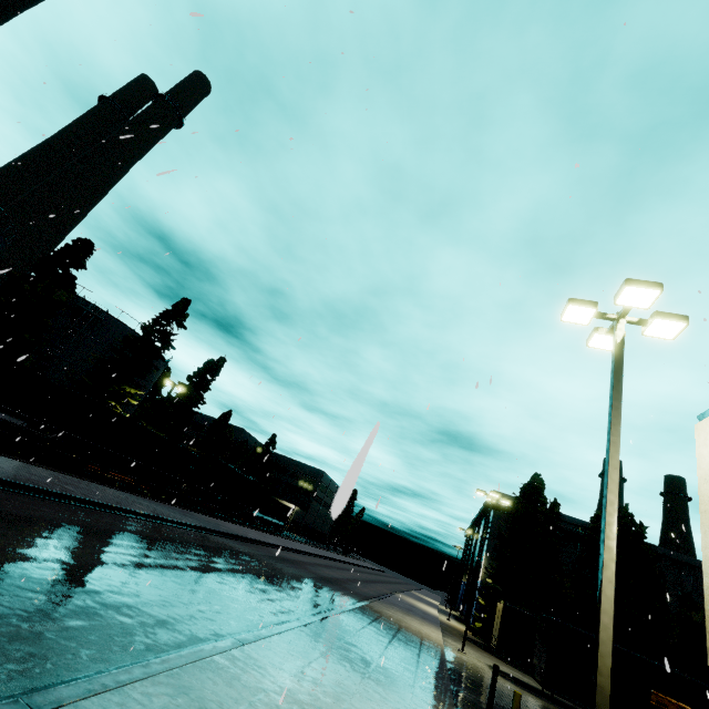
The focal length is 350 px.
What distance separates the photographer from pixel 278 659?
8.13m

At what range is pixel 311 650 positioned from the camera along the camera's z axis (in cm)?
971

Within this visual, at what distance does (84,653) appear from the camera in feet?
18.9

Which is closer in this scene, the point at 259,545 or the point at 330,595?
the point at 330,595

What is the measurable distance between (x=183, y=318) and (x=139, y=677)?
39363 millimetres

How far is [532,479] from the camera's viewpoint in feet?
122

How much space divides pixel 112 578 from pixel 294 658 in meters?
5.14

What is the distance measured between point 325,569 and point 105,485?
74.4 feet

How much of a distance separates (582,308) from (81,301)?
4362cm

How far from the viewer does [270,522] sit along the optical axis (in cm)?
4678

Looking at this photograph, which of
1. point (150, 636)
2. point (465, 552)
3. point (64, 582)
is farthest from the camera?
point (465, 552)

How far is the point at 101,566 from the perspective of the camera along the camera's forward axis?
9773 millimetres

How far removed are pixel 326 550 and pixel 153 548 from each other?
219 ft

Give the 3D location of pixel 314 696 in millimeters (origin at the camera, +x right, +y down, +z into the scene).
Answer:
(-814, 6884, 7141)

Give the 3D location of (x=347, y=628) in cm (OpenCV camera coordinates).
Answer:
(-29, 1089, 1408)

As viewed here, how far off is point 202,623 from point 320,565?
3378 cm

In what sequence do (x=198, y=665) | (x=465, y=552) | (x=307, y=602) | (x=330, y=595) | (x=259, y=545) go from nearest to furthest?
(x=198, y=665), (x=307, y=602), (x=330, y=595), (x=259, y=545), (x=465, y=552)

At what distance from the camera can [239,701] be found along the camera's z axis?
19.0 ft

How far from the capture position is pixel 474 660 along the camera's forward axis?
70.0 feet

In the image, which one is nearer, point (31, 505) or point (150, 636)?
point (150, 636)

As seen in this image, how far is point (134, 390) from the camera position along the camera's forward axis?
37094mm

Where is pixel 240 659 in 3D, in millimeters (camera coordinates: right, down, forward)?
(-2335, 6275, 7289)

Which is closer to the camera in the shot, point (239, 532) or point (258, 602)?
point (258, 602)
